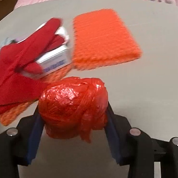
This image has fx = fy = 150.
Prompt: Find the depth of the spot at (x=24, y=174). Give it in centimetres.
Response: 13.0 centimetres.

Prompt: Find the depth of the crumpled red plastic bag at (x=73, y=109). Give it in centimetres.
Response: 9.8 centimetres.

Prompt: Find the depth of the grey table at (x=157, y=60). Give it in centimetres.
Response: 20.4 centimetres.

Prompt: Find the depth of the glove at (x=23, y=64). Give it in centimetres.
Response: 15.5 centimetres.

